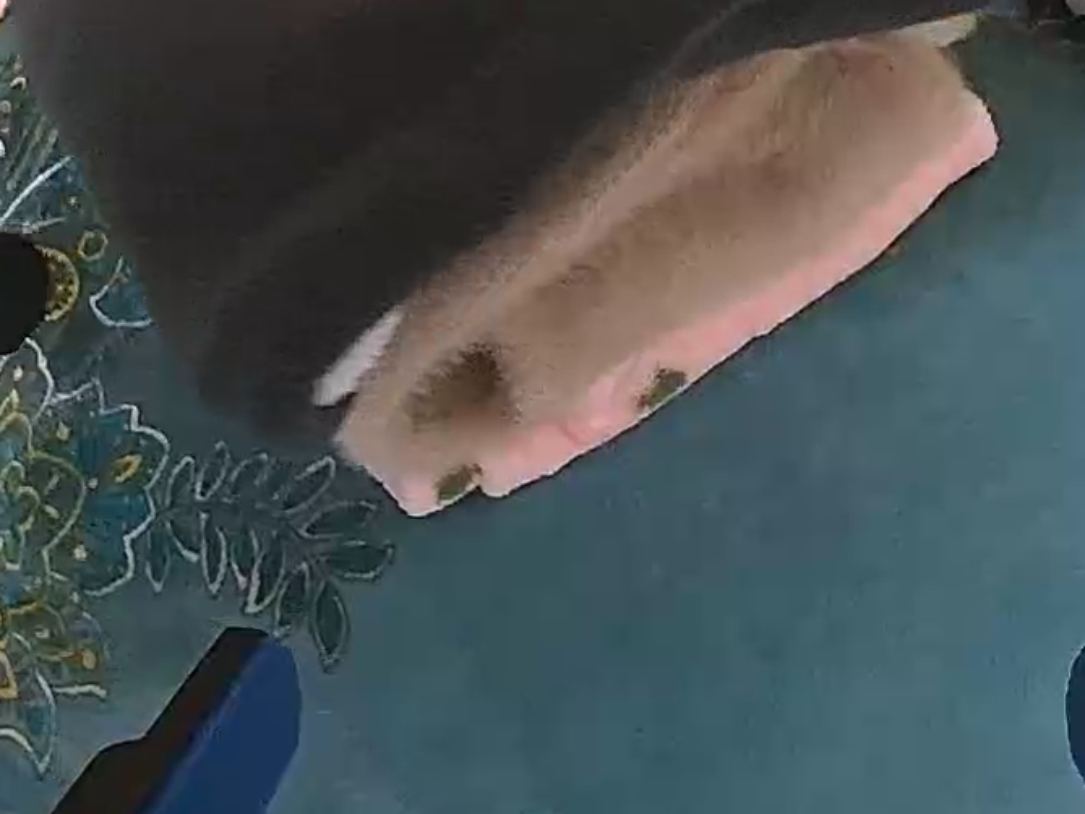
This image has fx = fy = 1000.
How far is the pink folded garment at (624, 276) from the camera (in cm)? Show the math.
True span ≈ 22.4 cm
Opposite edges: (354, 463), (950, 53)
Span in pixels = √((950 − 354)² + (463 − 53)²) = 723 px
Distance = focal length × true span / span in pixels = 1000 × 22.4 / 723 = 31.0 cm
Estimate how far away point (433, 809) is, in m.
0.258
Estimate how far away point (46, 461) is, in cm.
32.5
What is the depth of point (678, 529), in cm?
29.1
